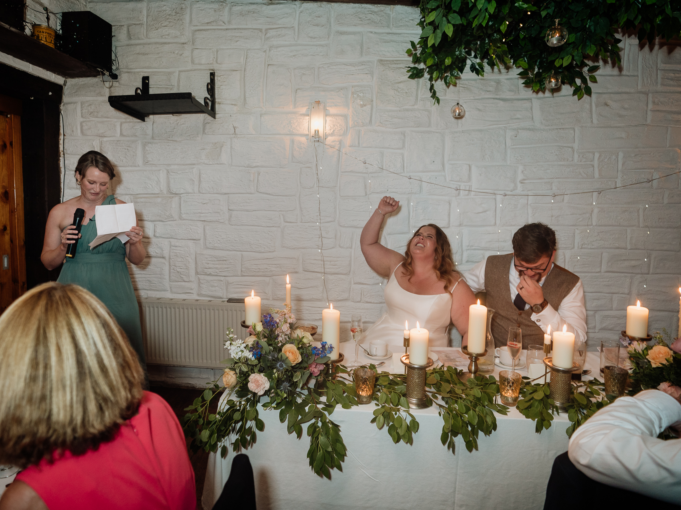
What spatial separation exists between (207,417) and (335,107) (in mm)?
2164

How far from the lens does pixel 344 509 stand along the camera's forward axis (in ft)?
4.66

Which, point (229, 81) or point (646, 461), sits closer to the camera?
point (646, 461)

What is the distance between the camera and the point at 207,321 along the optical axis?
2.92 m

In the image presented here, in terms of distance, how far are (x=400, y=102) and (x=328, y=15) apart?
769mm

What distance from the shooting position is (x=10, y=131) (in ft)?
8.86

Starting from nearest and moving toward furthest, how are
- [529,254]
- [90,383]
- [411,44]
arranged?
[90,383] → [529,254] → [411,44]

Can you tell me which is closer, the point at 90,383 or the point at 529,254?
the point at 90,383

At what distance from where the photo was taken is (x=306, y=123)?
2831mm

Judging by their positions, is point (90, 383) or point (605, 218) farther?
point (605, 218)

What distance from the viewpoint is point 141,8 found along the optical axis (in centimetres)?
285

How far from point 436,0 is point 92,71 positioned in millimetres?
2303

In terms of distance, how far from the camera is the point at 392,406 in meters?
1.37

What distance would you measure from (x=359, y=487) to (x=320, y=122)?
2.20 meters

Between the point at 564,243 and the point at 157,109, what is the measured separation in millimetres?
2933

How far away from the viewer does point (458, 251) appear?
2827 mm

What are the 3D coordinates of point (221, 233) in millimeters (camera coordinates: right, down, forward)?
(-870, -156, 2960)

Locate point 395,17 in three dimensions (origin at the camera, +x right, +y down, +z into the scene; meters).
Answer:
(0.37, -1.60, 2.72)

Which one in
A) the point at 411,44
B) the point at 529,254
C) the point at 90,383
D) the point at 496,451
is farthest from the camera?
the point at 411,44

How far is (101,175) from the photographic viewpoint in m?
2.34

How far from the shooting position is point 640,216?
107 inches

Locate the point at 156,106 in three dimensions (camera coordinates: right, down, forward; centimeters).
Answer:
(-121, -98, 267)

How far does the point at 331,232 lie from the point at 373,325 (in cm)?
75
